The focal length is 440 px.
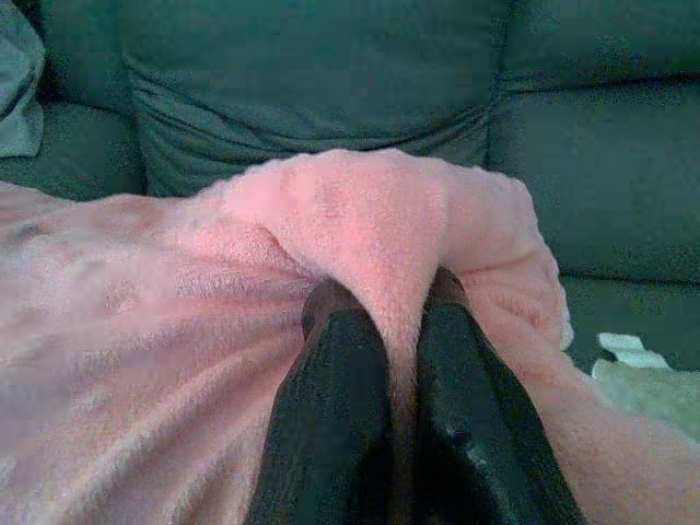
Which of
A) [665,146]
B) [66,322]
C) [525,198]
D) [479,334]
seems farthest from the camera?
[665,146]

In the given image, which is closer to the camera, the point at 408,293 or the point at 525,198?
the point at 408,293

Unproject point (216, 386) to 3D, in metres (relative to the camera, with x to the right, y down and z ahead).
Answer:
(-0.027, 0.026, 0.089)

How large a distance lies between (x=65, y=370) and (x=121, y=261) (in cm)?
3.7

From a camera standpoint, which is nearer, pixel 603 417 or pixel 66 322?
pixel 603 417

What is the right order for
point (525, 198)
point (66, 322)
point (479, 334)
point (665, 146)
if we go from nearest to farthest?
point (479, 334), point (66, 322), point (525, 198), point (665, 146)

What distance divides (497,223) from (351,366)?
0.075 m

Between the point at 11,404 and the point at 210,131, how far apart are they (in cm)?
52.5

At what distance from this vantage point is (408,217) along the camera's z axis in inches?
3.61

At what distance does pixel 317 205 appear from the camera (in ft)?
0.326

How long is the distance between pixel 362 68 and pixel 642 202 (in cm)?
37.2

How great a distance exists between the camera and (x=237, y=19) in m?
0.503

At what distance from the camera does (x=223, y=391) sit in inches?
3.53

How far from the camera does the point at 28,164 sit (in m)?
0.543

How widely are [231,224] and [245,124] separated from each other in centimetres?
47.8

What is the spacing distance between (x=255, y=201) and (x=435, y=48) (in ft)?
1.567

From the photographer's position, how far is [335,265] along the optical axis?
3.37 inches

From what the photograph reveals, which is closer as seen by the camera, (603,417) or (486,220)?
(603,417)

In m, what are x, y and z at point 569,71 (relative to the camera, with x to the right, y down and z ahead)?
(0.273, -0.232, 0.544)

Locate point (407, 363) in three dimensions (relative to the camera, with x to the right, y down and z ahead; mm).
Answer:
(9, 17, 70)

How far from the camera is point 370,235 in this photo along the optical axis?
8.6 cm

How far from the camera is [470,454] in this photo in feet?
0.183

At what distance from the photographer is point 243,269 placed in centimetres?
10.8
